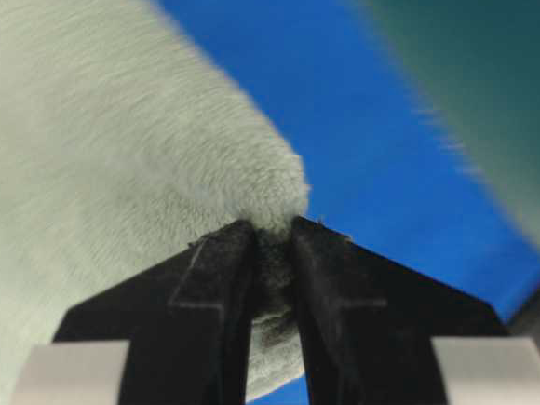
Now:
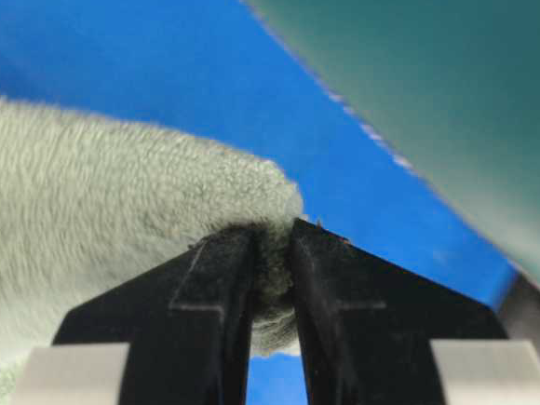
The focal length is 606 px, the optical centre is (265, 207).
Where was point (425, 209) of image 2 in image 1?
[489, 220]
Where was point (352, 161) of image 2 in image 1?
[429, 172]
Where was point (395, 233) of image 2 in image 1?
[461, 237]
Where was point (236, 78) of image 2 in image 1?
[340, 93]
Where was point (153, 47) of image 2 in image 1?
[277, 61]
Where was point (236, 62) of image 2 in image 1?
[341, 80]
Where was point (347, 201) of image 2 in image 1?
[422, 204]
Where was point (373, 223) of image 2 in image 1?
[443, 226]
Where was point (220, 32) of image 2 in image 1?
[331, 54]
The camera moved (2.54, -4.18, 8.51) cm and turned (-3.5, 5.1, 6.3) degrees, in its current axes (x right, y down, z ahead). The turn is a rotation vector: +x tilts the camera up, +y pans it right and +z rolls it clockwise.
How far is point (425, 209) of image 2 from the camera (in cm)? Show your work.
Same point in image 1: (489, 220)
Lens distortion: small
Corrected for the turn = (489, 220) rotated by (3.5, -5.1, -6.3) degrees = (428, 162)
Disparity in y = 162 - 209 = -47 px
Pixels from centre = 162 - 207 = -45 px
Depth = (focal length * move down - pixels from centre * move ahead) / disparity = (606 * (-4.18) - (-45) * 8.51) / (-47) = (-2533.08 - (-382.95)) / (-47) = -2150.13 / (-47) = 45.7 cm
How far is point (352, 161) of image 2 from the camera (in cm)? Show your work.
Same point in image 1: (429, 172)
Lens distortion: small
Corrected for the turn = (429, 172) rotated by (3.5, -5.1, -6.3) degrees = (366, 121)
Disparity in y = 121 - 161 = -40 px
Pixels from centre = 121 - 207 = -86 px
Depth = (focal length * move down - pixels from centre * move ahead) / disparity = (606 * (-4.18) - (-86) * 8.51) / (-40) = (-2533.08 - (-731.86)) / (-40) = -1801.22 / (-40) = 45.0 cm
